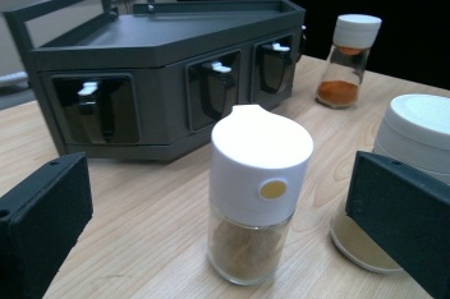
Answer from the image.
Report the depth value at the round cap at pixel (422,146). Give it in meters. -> roughly 0.169 m
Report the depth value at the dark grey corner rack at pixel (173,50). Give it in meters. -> roughly 0.288 m
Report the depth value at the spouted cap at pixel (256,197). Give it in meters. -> roughly 0.174 m
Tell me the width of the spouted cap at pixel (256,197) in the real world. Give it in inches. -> roughly 2.2 in
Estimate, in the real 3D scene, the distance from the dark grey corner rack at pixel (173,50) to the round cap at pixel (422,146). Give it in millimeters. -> roughly 222 mm
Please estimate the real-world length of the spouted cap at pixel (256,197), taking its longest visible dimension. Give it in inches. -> roughly 3.2 in
